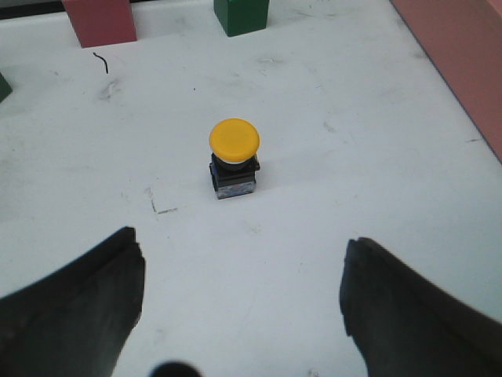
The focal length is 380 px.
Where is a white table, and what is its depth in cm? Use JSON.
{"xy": [330, 203], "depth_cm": 34.9}
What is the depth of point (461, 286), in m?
0.319
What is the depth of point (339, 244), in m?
0.330
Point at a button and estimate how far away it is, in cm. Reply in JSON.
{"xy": [234, 158], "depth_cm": 28.3}
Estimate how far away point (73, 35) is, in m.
0.430
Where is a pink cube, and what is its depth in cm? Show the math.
Pixel: (100, 20)
Edges: (72, 24), (132, 17)
Size in pixels = √((132 - 72)² + (24 - 17)²) = 60 px
True size ≈ 6.0 cm
Distance = focal length × true size / size in pixels = 380 × 6.0 / 60 = 38.0 cm
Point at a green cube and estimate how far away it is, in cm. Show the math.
Pixel: (241, 15)
Edges: (217, 18), (267, 18)
Size in pixels = 267 - 217 = 50 px
True size ≈ 5.7 cm
Distance = focal length × true size / size in pixels = 380 × 5.7 / 50 = 43.3 cm
